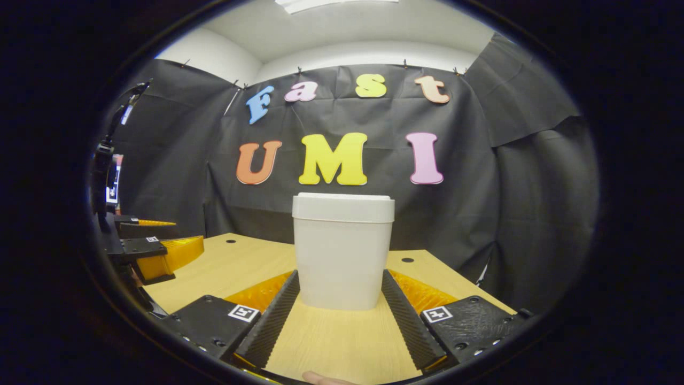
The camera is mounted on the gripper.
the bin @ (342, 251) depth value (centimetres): 30.1
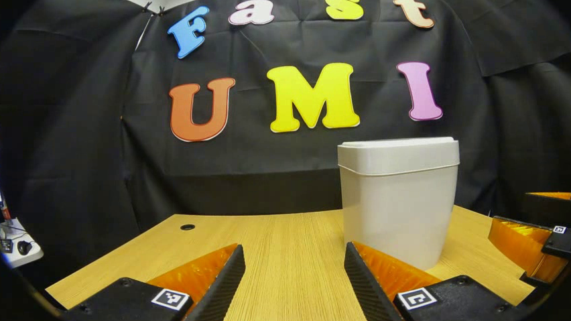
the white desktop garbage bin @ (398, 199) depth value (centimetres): 26.4
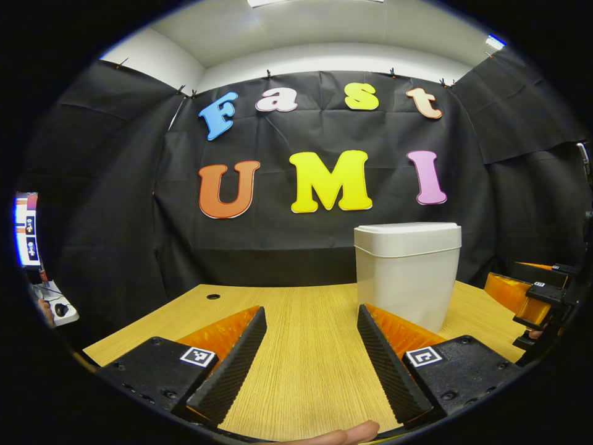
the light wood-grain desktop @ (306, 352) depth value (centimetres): 31.1
